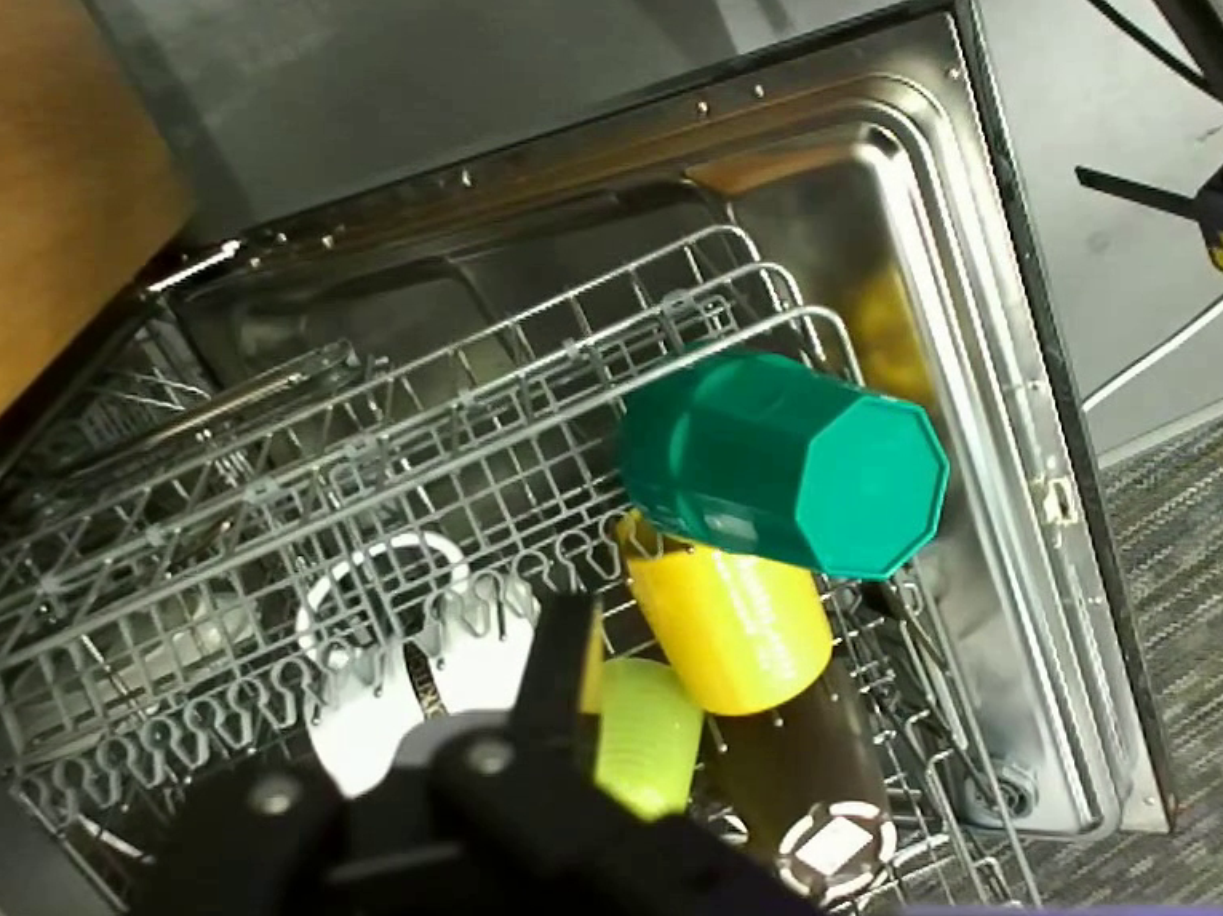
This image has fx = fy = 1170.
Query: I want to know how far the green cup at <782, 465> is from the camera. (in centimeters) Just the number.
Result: 40.5
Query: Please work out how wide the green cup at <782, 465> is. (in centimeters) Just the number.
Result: 7.2
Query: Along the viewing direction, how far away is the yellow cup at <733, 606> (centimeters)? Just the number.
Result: 55.2
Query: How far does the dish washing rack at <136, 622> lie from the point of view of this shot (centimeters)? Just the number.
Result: 48.5
